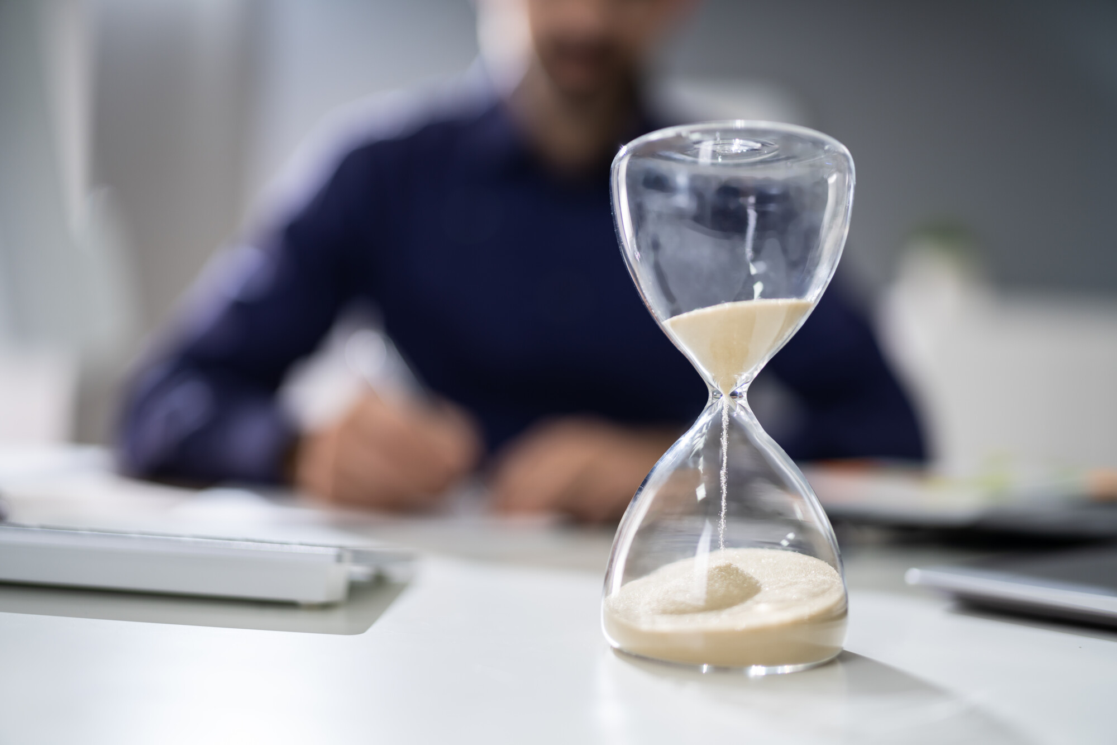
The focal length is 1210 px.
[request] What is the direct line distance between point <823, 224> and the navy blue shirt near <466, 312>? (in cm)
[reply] 55.7
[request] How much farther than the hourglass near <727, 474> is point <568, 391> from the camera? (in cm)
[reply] 54.0
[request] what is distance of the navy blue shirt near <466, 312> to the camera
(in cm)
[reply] 90.0
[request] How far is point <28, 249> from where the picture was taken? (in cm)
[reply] 118.0
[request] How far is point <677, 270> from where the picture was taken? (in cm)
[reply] 36.4
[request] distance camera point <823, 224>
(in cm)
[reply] 36.3
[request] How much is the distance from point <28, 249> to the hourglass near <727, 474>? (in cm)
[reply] 99.6
